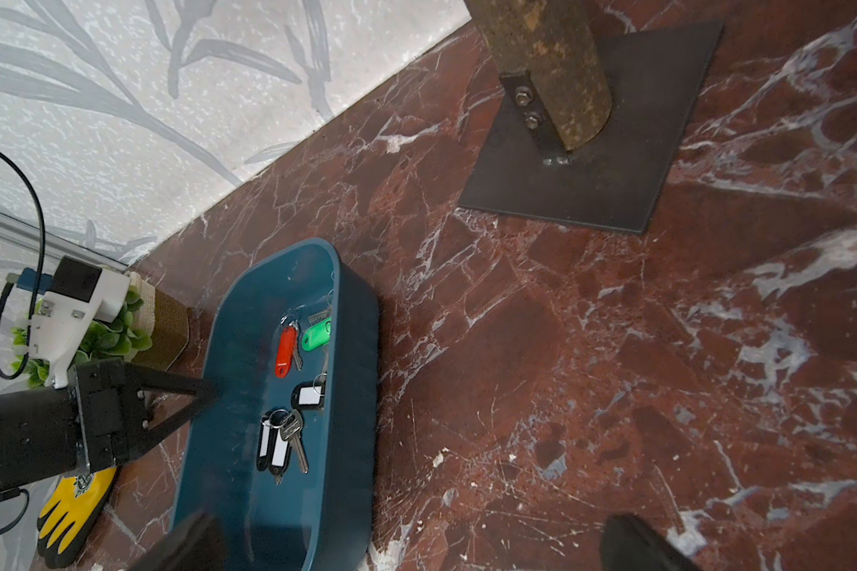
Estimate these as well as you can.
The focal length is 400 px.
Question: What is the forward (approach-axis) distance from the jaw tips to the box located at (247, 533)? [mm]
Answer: 164 mm.

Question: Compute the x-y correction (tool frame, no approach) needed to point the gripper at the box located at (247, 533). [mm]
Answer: Left by 143 mm; down by 237 mm.

